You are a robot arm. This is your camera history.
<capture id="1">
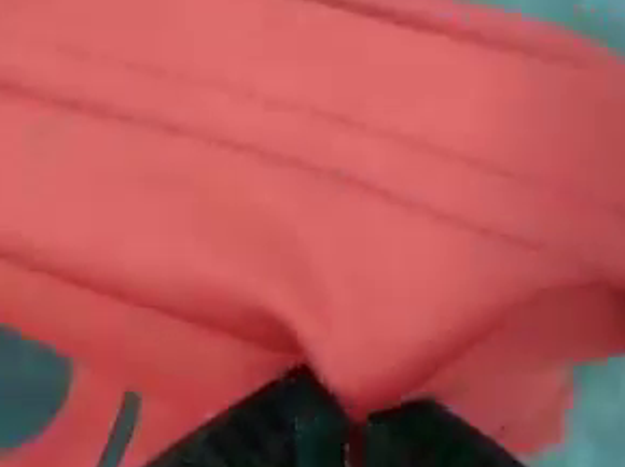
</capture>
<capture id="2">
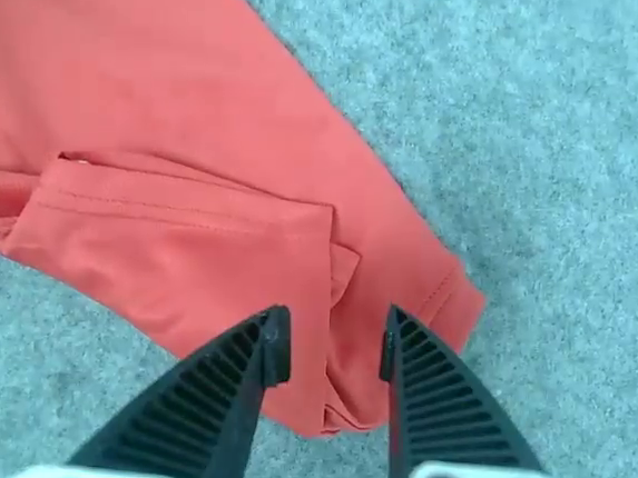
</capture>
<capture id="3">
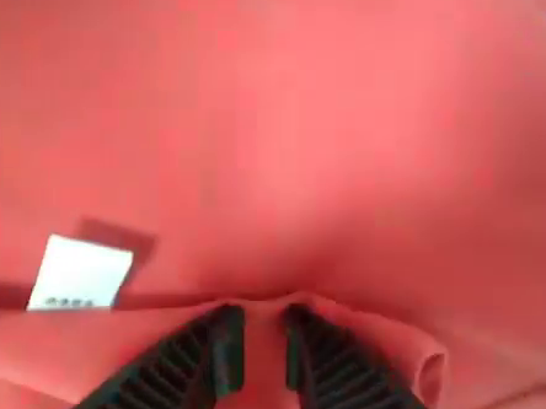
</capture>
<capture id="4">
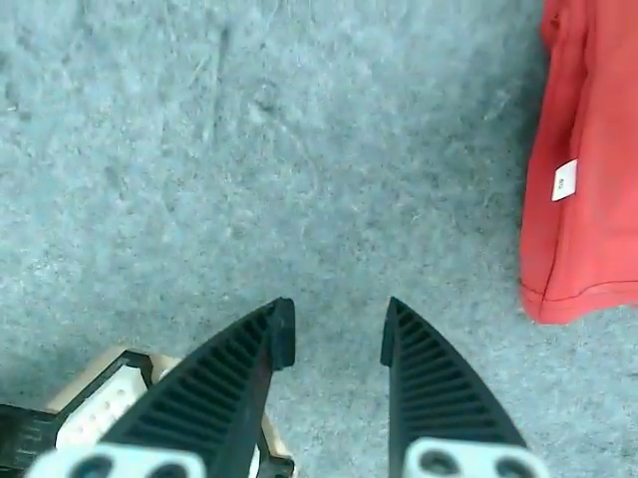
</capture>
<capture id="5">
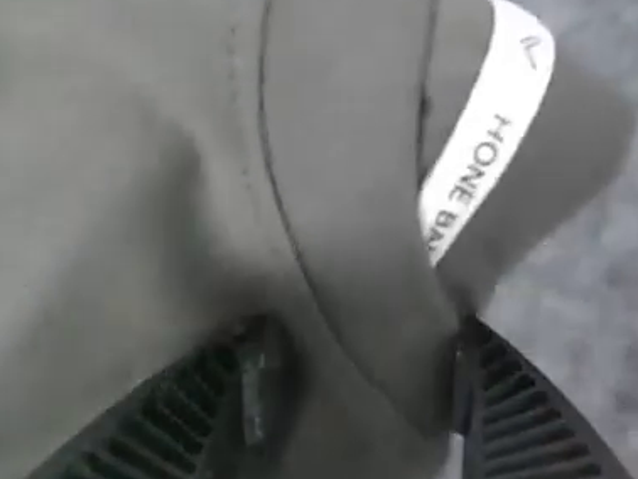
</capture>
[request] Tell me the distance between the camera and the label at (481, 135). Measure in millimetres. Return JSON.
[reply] {"answer_mm": 120}
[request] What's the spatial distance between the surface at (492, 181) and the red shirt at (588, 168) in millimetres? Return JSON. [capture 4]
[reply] {"answer_mm": 45}
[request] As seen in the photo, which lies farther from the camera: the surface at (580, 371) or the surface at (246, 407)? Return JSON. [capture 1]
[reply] {"answer": "surface at (580, 371)"}
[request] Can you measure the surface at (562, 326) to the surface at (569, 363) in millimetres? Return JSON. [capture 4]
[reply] {"answer_mm": 26}
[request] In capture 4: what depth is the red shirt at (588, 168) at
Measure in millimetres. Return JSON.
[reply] {"answer_mm": 200}
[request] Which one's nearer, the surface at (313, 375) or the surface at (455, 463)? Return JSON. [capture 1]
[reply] {"answer": "surface at (455, 463)"}
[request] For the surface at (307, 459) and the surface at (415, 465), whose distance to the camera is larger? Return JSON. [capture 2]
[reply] {"answer": "surface at (307, 459)"}
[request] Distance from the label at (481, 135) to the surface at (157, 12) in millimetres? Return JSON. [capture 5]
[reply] {"answer_mm": 54}
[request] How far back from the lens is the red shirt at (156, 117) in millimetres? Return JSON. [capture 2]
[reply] {"answer_mm": 204}
